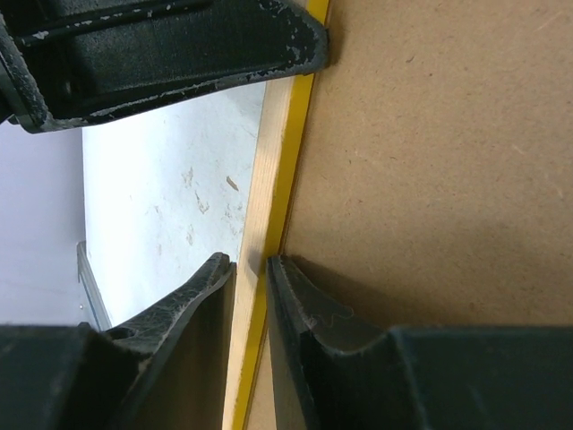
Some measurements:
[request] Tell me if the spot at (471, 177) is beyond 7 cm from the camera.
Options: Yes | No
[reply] Yes
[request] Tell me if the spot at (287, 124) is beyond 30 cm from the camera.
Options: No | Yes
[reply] No
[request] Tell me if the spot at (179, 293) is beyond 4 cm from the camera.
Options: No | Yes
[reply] Yes
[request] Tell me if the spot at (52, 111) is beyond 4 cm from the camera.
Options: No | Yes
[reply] Yes
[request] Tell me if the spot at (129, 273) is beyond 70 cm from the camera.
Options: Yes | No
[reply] No
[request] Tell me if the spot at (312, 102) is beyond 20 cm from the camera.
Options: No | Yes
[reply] No
